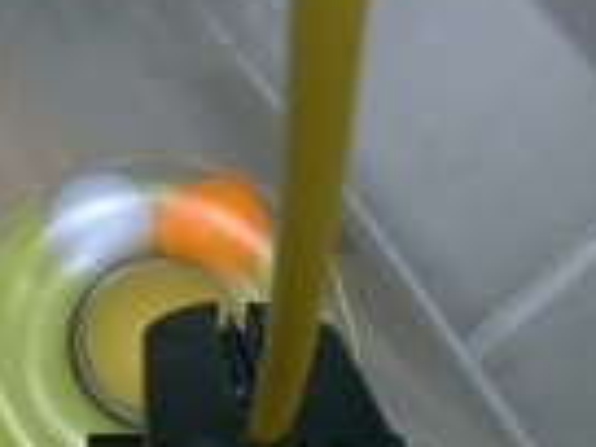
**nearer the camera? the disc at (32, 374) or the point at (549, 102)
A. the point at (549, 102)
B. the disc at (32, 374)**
B

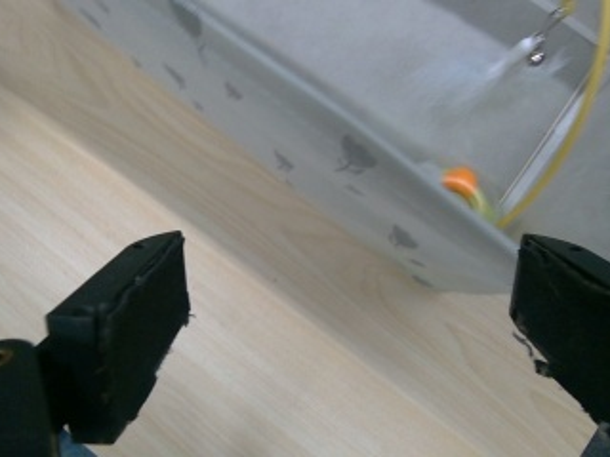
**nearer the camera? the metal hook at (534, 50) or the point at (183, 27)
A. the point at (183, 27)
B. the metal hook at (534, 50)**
A

